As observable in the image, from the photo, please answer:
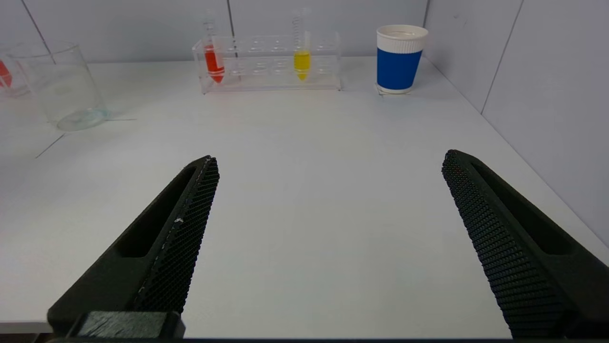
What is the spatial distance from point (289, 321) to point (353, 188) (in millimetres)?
153

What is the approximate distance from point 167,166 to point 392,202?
0.26 meters

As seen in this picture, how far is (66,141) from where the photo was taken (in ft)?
1.35

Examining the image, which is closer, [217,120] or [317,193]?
[317,193]

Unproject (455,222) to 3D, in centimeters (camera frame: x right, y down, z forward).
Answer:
(13.7, 4.3, 28.4)

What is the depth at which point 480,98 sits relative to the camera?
17.61 inches

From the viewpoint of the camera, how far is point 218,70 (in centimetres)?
51.4

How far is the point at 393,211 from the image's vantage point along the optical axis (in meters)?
0.30

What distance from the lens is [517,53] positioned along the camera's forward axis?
36.6 cm

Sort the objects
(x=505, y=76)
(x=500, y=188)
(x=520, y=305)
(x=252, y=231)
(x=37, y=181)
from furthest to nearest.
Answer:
1. (x=505, y=76)
2. (x=37, y=181)
3. (x=252, y=231)
4. (x=500, y=188)
5. (x=520, y=305)

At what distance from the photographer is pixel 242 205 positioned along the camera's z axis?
0.31 meters

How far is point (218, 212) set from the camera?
30.1cm

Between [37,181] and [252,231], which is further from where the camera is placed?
[37,181]

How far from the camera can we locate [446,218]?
0.29 metres

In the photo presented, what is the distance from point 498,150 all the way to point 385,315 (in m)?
0.27

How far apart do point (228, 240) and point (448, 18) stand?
531 millimetres

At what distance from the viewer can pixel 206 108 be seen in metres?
0.48

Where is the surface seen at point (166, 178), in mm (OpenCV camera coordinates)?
(-156, 4, 345)

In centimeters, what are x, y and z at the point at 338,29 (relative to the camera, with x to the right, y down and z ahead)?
(6.5, -30.3, 64.2)

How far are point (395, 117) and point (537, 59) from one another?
0.17 meters

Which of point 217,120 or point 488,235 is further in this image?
point 217,120

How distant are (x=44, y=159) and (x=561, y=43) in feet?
1.93

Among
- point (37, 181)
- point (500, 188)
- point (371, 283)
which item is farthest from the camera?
point (37, 181)
